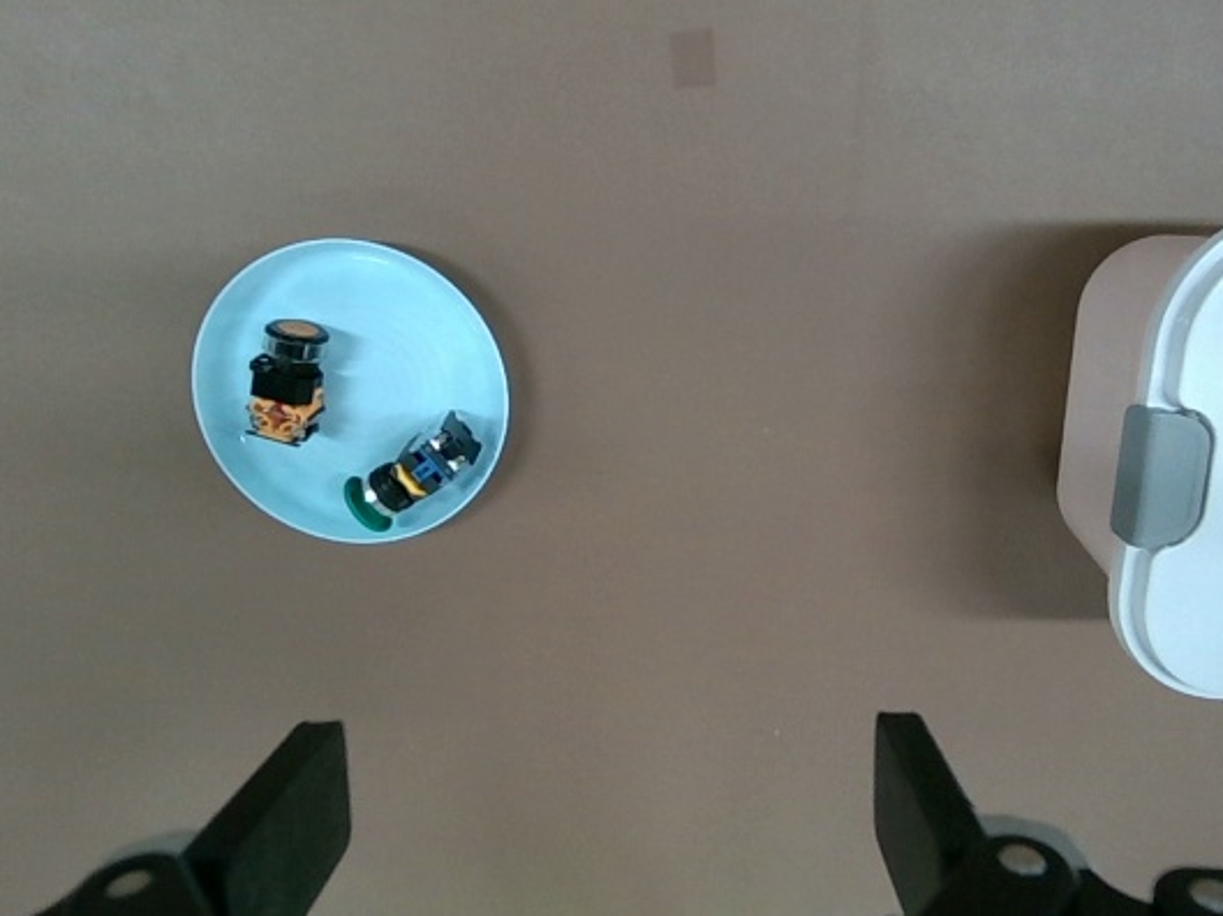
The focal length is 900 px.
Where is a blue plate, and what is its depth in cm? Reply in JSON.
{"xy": [412, 355], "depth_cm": 53.4}
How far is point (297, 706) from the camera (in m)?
0.598
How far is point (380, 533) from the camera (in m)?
0.543
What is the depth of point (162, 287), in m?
0.524
